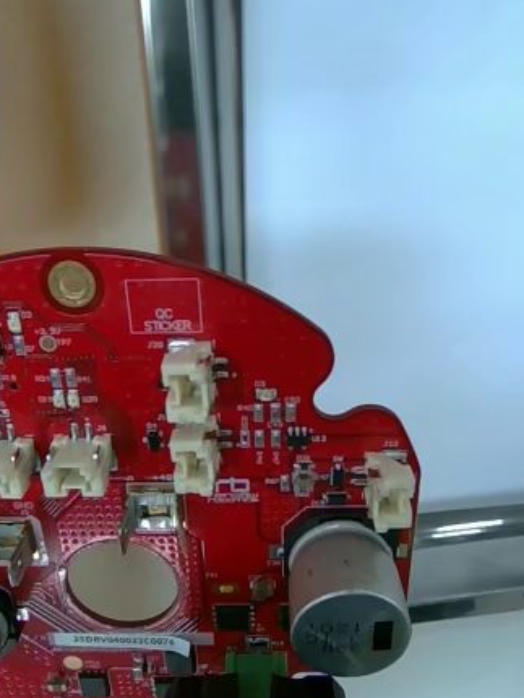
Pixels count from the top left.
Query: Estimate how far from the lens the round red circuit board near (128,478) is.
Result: about 104 mm
